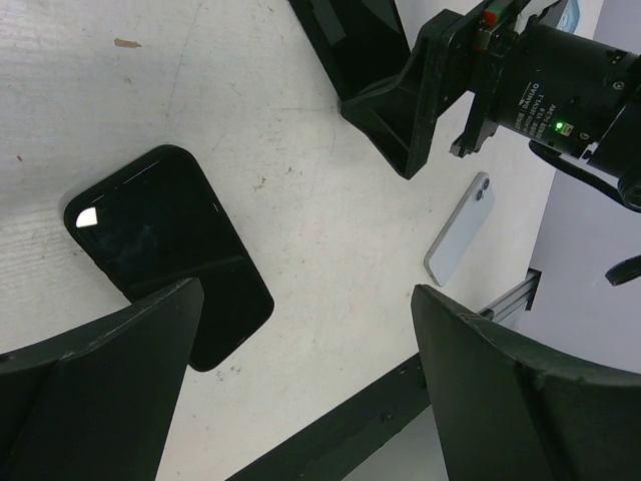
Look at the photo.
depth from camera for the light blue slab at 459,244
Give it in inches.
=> 19.8 inches
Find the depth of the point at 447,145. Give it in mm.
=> 422 millimetres
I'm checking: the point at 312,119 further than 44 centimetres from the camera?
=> No
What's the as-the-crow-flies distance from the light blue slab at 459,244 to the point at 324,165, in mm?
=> 270 millimetres
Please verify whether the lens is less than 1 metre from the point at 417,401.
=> Yes
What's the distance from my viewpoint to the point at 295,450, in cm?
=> 40.8 centimetres
